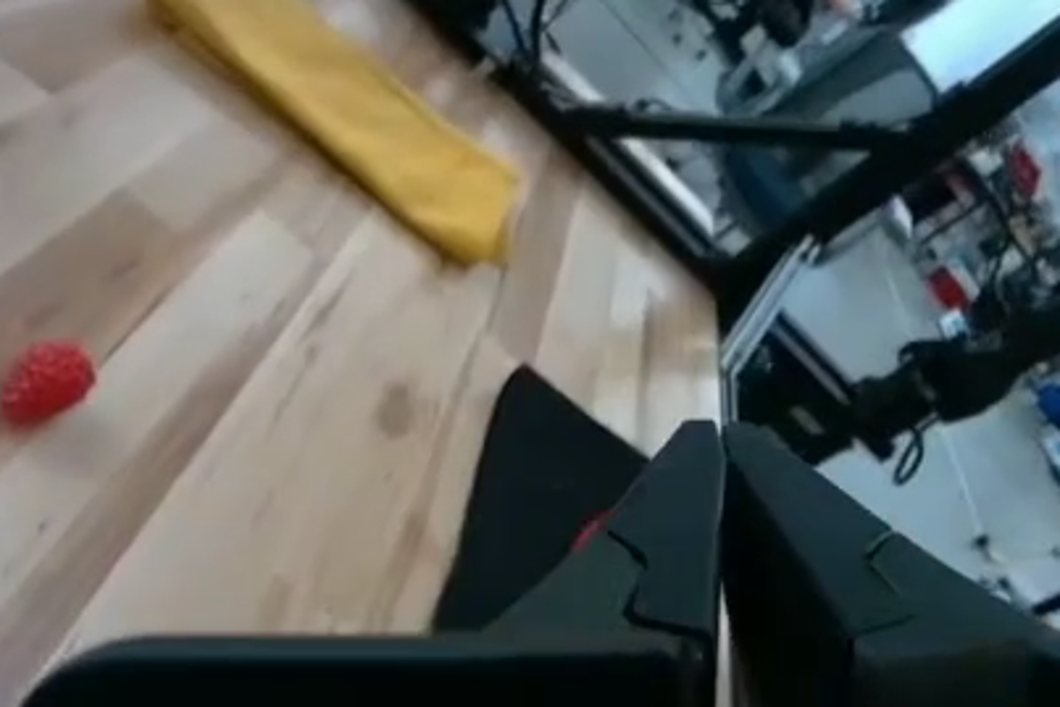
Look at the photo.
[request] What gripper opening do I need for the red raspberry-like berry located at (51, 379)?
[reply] 2.1 centimeters.
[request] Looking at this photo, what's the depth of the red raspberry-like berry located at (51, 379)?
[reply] 27.0 centimeters.
